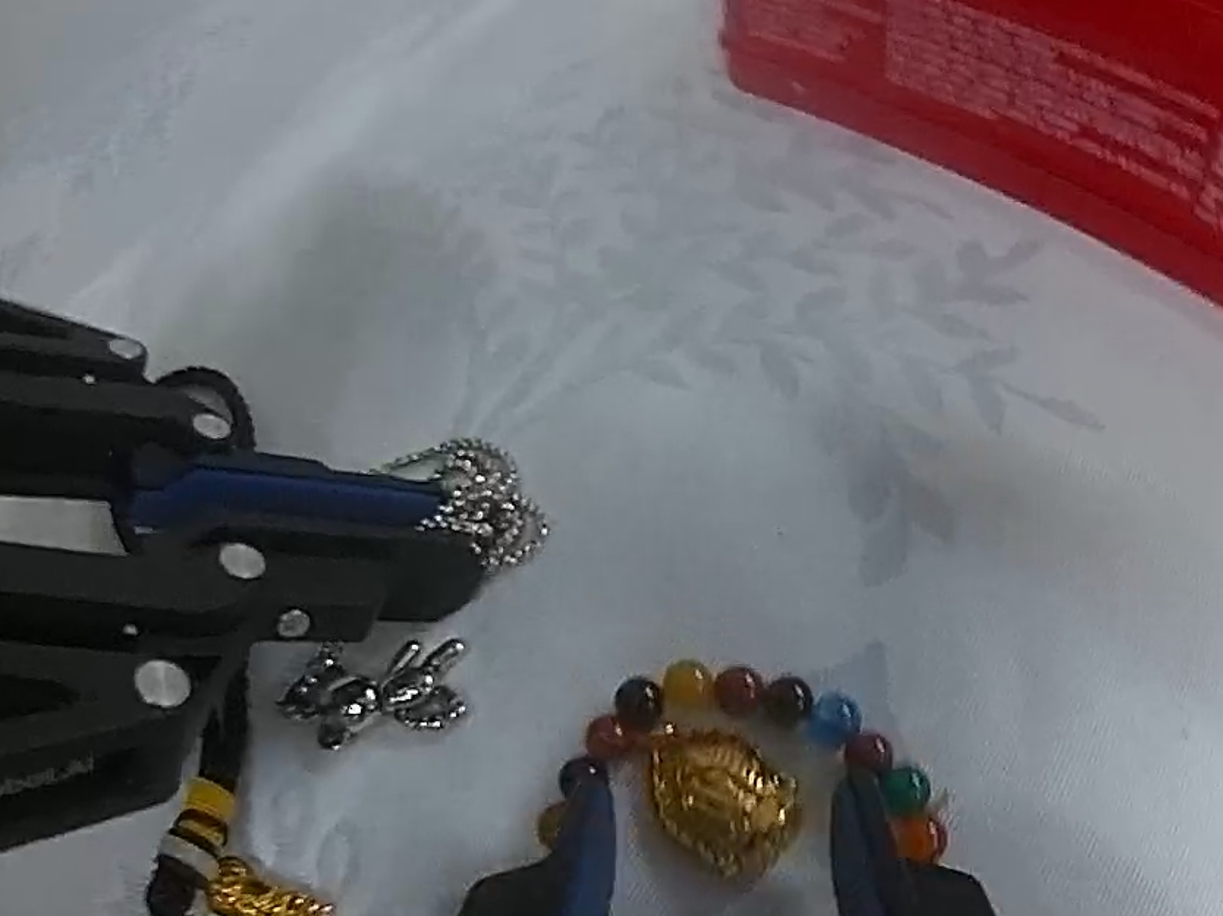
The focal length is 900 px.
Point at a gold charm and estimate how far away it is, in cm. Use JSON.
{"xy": [717, 795], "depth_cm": 13.0}
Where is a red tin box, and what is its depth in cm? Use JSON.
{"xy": [1157, 27], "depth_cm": 13.9}
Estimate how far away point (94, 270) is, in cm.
23.3
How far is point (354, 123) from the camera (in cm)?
24.7
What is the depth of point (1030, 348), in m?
0.175
